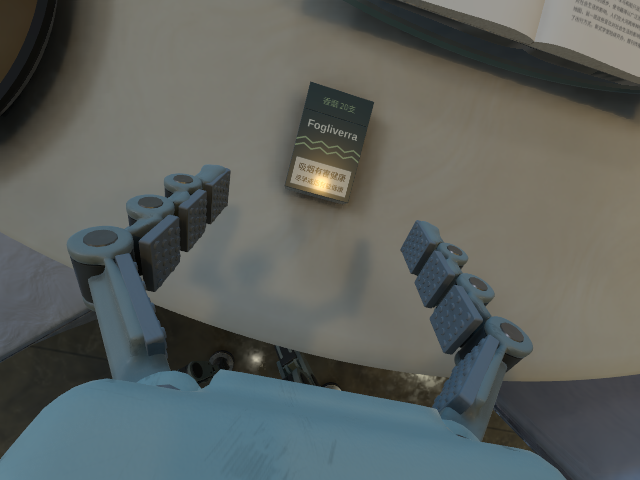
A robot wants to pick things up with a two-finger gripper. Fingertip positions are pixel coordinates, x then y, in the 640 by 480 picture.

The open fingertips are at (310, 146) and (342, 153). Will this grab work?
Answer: No

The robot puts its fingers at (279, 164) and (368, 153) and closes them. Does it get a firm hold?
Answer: Yes

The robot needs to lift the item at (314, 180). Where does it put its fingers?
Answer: [[284, 136], [367, 161]]

